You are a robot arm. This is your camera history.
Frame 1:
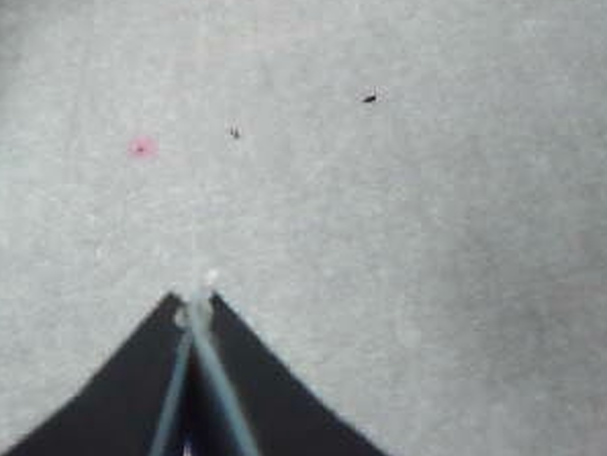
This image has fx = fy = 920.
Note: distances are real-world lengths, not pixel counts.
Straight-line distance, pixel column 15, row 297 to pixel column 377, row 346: 12.9 centimeters.
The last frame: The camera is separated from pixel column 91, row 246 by 33.3 centimeters.
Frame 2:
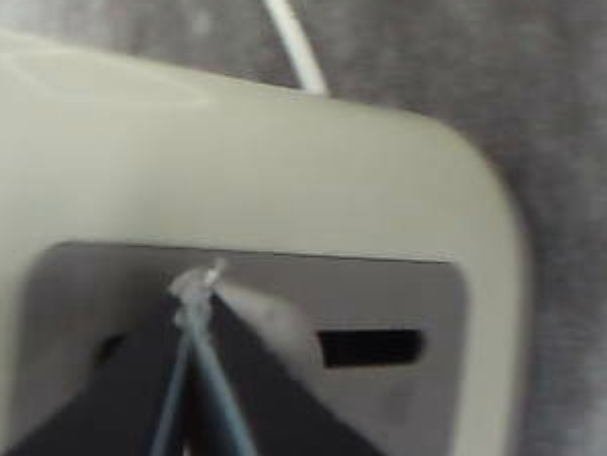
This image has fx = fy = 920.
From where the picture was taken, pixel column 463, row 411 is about 21.3 centimeters away.
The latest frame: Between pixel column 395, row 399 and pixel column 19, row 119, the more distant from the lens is pixel column 395, row 399.
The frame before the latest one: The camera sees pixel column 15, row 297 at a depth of 32.8 centimeters.
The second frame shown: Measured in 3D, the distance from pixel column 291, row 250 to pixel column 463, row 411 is 6.6 centimeters.
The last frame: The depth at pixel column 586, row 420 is 23.8 centimeters.
